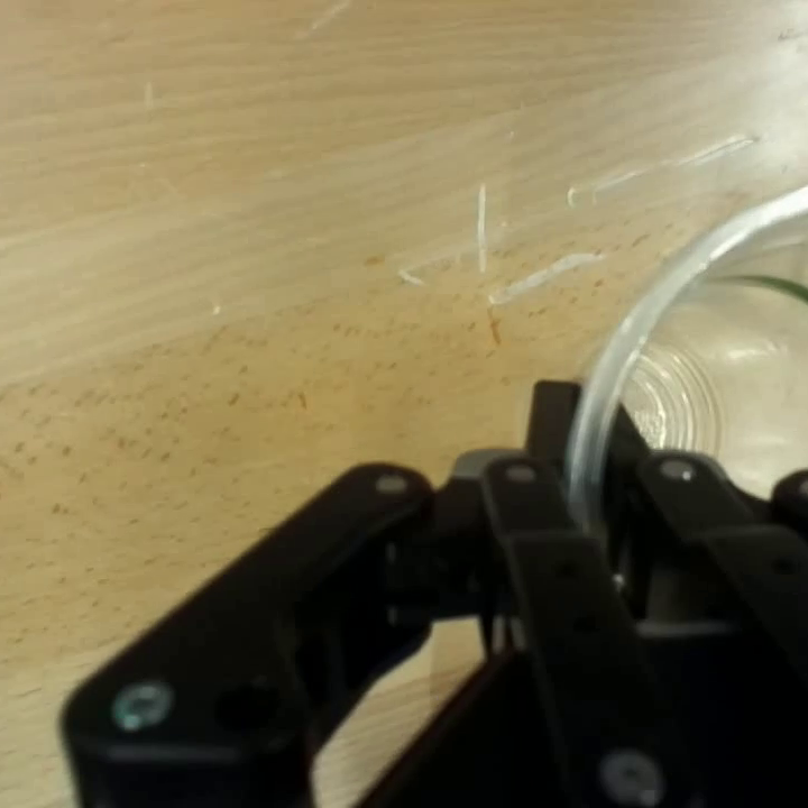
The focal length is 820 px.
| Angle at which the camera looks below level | 84 deg |
